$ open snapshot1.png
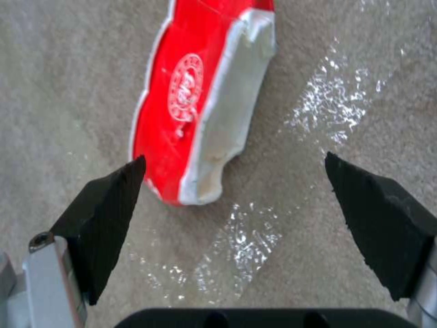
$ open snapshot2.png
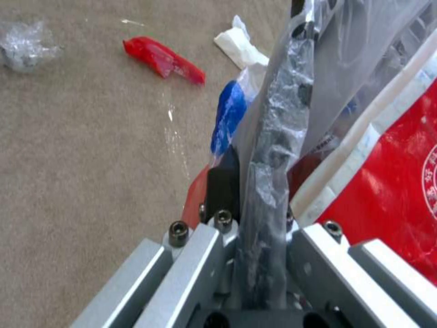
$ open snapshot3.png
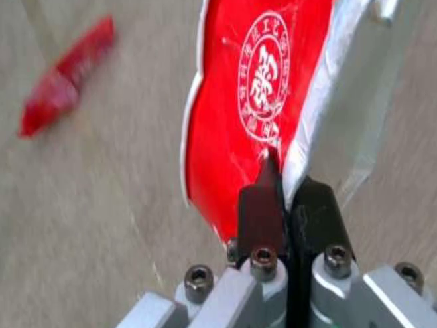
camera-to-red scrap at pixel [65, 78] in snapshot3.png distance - 22.4 inches
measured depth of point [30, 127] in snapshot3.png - 23.3 inches
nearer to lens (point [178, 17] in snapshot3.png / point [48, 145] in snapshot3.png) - point [178, 17] in snapshot3.png
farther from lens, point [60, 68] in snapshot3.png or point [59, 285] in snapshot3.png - point [60, 68] in snapshot3.png
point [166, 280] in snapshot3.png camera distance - 14.5 inches
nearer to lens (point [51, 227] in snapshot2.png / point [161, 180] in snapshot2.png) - point [51, 227] in snapshot2.png
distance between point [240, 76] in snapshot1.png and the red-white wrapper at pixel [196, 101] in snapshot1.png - 1.2 inches
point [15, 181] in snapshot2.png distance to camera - 14.7 inches
